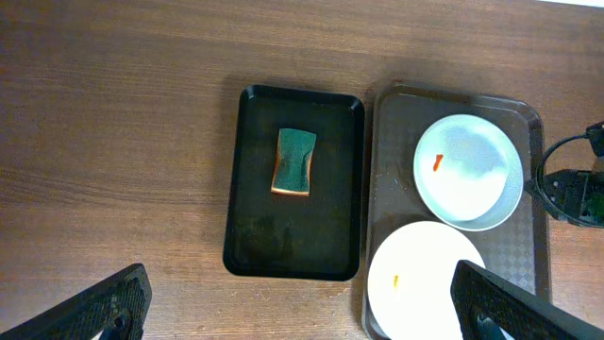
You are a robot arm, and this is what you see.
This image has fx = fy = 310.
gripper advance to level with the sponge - 36.2cm
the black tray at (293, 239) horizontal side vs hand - left
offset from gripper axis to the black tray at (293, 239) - 1.6cm left, then 22.2cm down
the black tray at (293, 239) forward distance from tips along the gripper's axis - 29.6cm
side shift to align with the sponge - 1.1cm left
